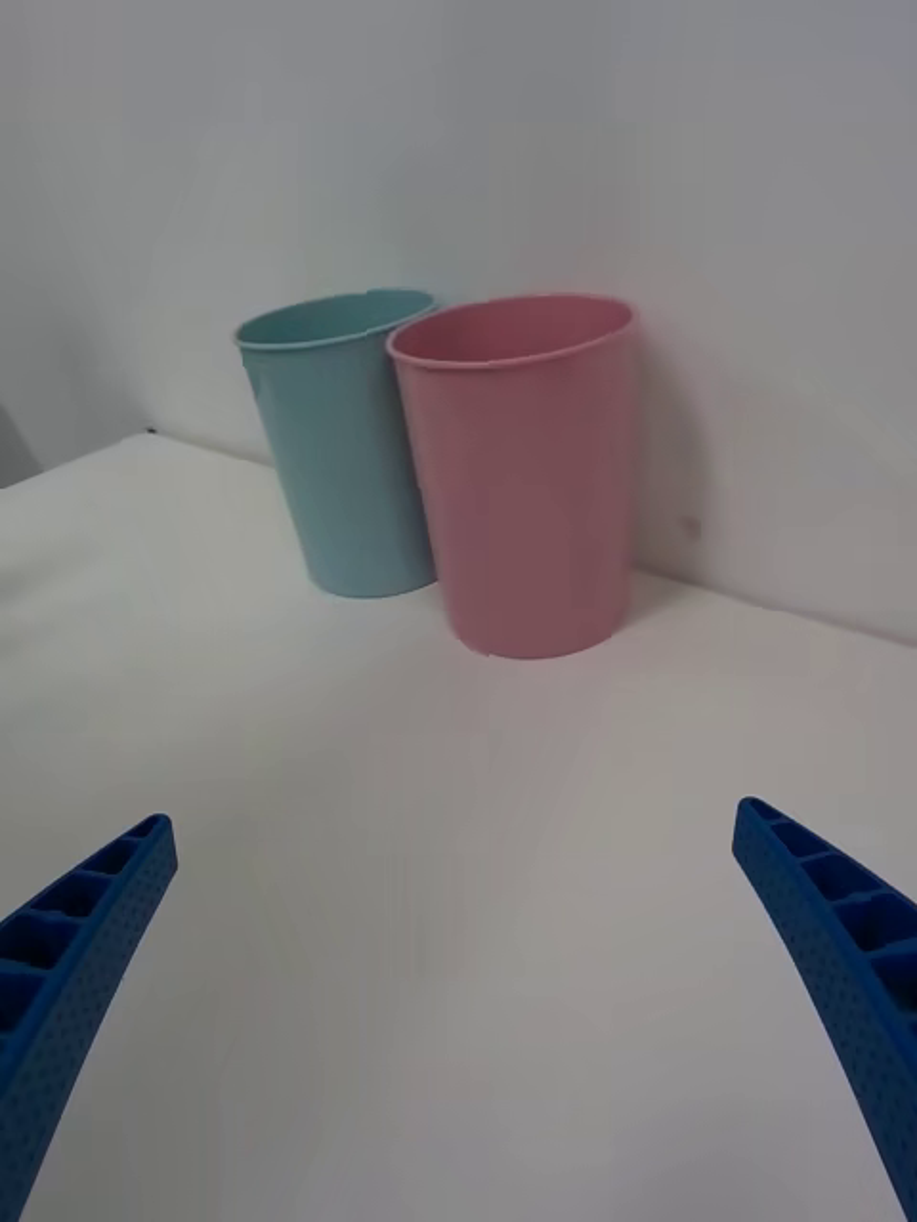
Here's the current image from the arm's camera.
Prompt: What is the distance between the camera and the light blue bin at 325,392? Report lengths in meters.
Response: approx. 0.542 m

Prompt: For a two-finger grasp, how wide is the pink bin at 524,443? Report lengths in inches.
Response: approx. 5.6 in

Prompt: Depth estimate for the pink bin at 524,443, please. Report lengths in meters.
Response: approx. 0.453 m

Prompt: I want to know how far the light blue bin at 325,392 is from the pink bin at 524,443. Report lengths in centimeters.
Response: approx. 17.1 cm

